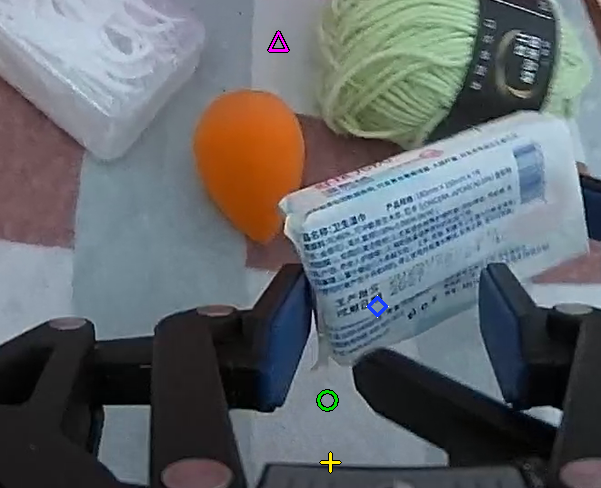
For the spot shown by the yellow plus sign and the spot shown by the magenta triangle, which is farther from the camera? The spot shown by the magenta triangle
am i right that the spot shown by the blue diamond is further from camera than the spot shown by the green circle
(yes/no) No
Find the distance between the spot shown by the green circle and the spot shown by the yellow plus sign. Approx. 24 millimetres
